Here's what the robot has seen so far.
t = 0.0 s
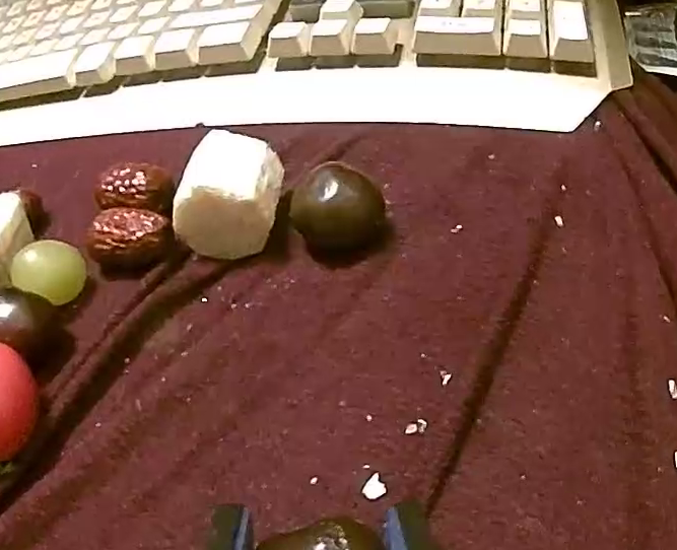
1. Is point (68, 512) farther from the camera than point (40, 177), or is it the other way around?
point (40, 177)
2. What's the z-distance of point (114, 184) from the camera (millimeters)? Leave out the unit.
198
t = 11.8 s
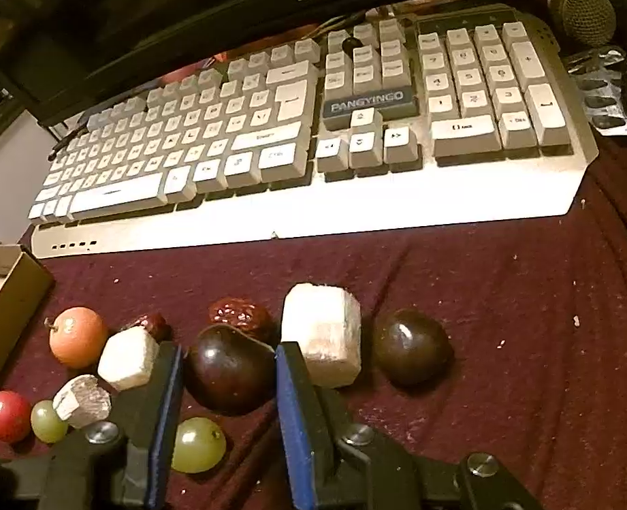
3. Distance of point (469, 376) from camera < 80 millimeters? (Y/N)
N
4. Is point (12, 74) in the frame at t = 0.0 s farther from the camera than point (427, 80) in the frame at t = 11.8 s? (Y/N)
Y
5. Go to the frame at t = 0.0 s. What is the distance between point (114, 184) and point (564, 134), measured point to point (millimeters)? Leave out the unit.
153
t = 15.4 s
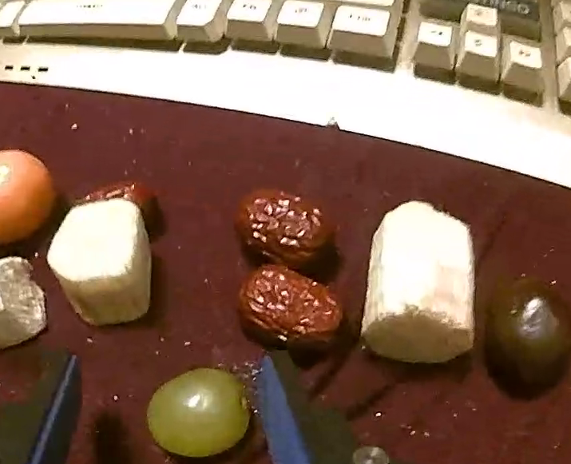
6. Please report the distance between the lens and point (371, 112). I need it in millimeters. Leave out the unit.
177
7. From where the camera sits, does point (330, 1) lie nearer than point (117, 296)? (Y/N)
N
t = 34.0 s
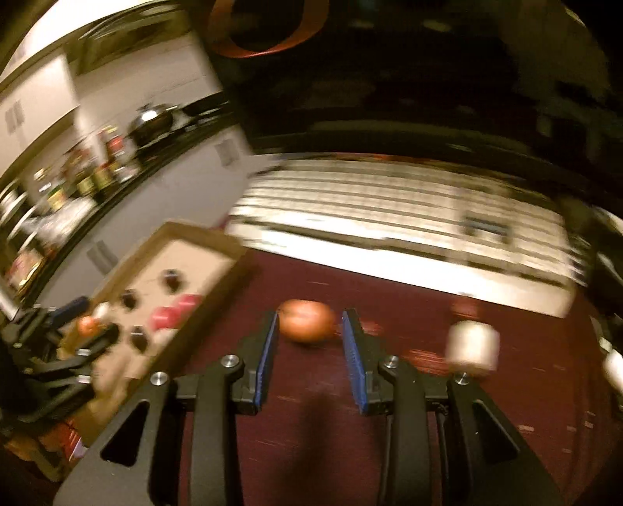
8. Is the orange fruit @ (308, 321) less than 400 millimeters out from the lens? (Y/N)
Y
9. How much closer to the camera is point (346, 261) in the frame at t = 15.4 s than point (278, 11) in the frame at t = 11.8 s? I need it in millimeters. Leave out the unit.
123
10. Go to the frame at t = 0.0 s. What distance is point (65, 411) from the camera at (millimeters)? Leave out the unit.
152
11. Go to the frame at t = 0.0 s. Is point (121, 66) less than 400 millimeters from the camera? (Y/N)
Y
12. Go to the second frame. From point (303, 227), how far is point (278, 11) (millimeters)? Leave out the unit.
171
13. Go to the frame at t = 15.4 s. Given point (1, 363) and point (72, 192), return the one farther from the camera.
point (72, 192)
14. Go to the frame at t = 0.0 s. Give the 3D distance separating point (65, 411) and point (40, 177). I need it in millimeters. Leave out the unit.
135
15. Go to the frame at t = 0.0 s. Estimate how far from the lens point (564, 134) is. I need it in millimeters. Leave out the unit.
205
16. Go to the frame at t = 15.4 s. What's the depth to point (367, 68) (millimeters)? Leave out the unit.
185
